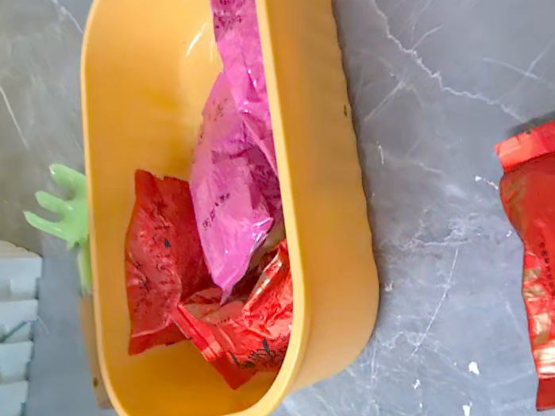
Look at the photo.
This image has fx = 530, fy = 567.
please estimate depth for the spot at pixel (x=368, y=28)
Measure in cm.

27.5 cm from the camera.

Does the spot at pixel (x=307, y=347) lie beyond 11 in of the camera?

No.

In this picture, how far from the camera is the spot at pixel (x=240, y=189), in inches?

It's 10.6 in away.

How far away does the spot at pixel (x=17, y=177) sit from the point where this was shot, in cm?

That's 60.5 cm.

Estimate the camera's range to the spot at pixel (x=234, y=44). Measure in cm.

Depth: 26.0 cm.

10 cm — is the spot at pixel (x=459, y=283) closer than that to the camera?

No.

